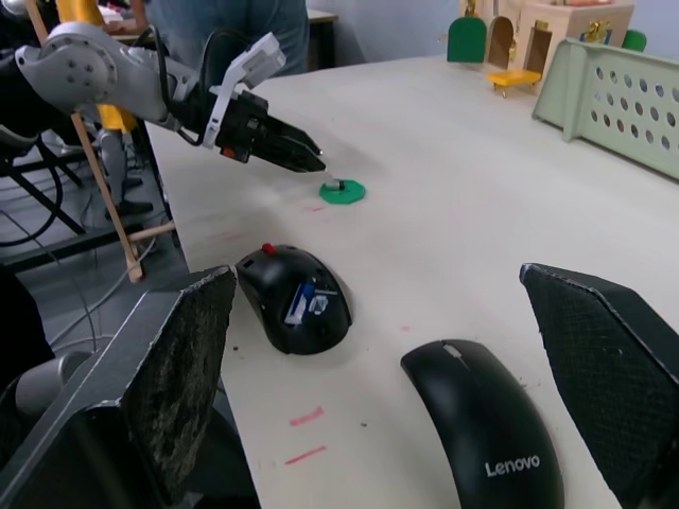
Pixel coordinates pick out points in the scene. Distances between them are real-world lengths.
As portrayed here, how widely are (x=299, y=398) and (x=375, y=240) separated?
0.164 m

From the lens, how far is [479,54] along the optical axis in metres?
0.741

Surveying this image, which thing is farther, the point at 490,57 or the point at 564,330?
the point at 490,57

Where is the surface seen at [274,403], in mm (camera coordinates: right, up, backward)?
(-38, -89, -242)

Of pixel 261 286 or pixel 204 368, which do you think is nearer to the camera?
pixel 204 368

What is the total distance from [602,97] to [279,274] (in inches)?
16.62

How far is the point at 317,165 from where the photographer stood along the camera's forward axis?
0.419 meters

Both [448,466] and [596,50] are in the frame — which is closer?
[448,466]

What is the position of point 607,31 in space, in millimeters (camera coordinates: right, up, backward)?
(387, 321, -580)

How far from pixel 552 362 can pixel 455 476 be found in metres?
0.131

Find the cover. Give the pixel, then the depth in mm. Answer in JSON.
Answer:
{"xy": [488, 444], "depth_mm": 193}

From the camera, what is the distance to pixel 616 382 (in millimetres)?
69

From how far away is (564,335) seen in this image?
0.084m

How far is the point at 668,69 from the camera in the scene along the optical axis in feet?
1.267

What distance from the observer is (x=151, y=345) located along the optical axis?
0.062 meters

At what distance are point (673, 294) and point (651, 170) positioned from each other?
213 millimetres

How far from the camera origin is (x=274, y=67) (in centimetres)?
35.9

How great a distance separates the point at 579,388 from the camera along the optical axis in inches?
3.12
